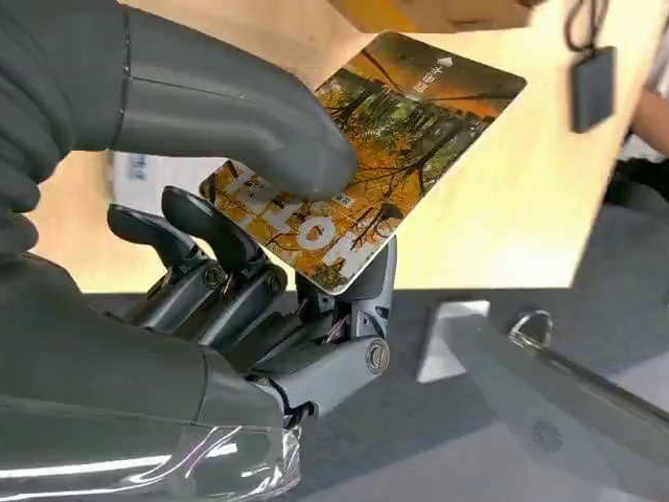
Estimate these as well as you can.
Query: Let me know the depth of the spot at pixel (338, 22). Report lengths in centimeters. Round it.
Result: Its depth is about 29 cm.
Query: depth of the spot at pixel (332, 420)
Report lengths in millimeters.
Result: About 1492 mm.
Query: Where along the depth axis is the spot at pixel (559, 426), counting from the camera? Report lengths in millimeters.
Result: It's about 1284 mm away.
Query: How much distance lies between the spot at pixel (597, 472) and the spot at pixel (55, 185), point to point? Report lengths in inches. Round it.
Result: Looks like 57 in.
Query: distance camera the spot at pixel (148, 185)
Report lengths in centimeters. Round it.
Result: About 23 cm.
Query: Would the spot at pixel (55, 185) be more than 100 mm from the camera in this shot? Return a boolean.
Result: true
